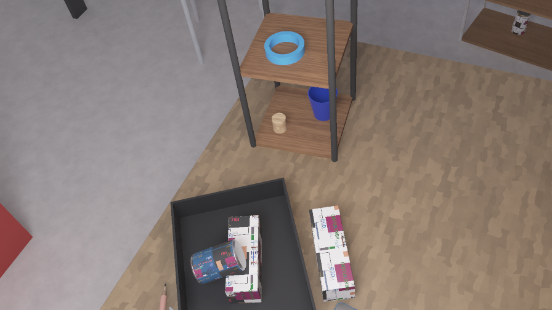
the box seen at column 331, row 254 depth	4.0 feet
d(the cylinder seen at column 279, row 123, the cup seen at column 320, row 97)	0.5 feet
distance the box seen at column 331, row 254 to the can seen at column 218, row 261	0.9 feet
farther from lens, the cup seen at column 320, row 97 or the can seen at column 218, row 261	the cup
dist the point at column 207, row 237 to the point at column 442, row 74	2.9 feet
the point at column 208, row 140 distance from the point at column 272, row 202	3.7 feet
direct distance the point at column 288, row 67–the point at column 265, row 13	0.8 feet
